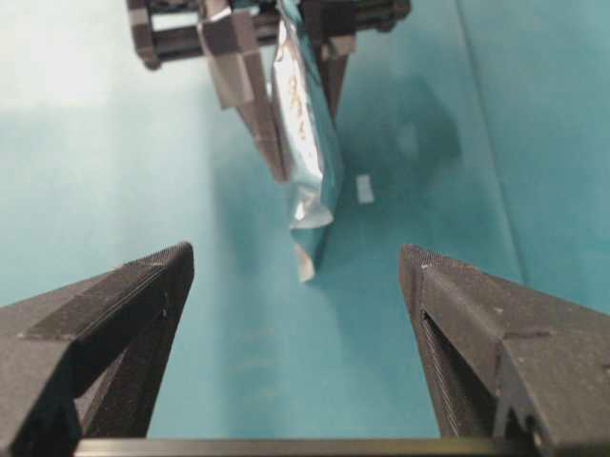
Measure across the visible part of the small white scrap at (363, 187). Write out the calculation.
Real span ≈ 2.0 cm
Endpoints: (362, 174), (366, 203)
Apparent span = √((366 − 362)² + (203 − 174)²) = 29 px
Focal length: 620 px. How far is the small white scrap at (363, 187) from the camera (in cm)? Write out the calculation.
Depth = focal length × real span ÷ apparent span = 620 × 2.0 ÷ 29 = 42.8 cm
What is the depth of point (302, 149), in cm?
27.0
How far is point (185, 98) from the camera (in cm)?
42.0
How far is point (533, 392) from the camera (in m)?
0.08
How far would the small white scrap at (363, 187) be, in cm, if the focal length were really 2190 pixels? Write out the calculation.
Depth = focal length × real span ÷ apparent span = 2190 × 2.0 ÷ 29 = 151.0 cm
